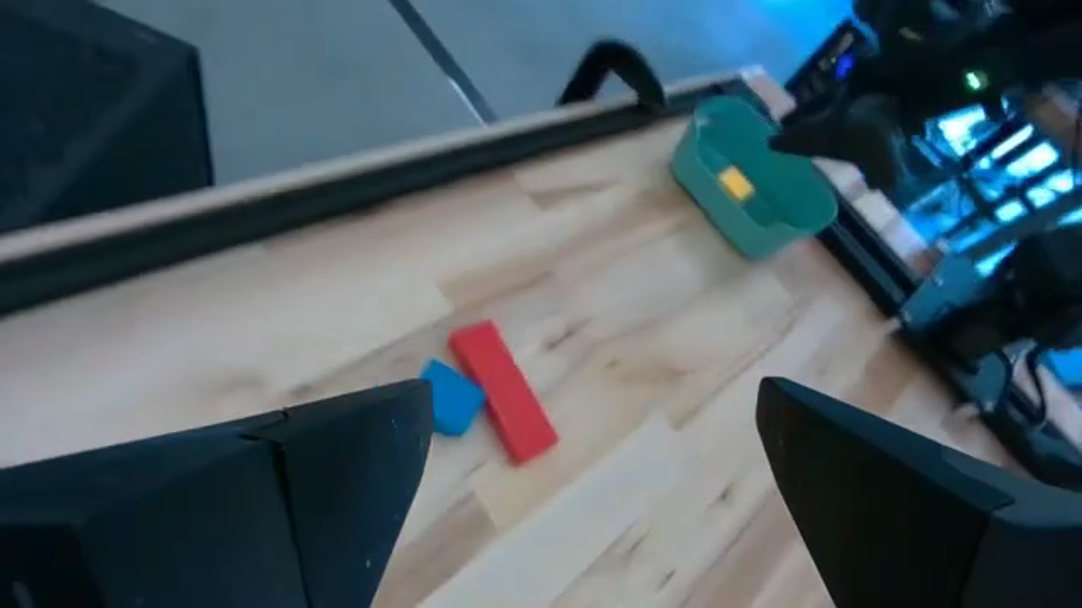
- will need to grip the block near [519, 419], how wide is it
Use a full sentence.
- The real width of the block near [519, 419] is roughly 2.6 centimeters.
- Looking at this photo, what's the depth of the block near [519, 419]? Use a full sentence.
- The z-distance from the camera to the block near [519, 419] is 33.2 centimeters.
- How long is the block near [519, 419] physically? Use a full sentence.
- A ruler laid along the block near [519, 419] would read about 9.1 centimeters.
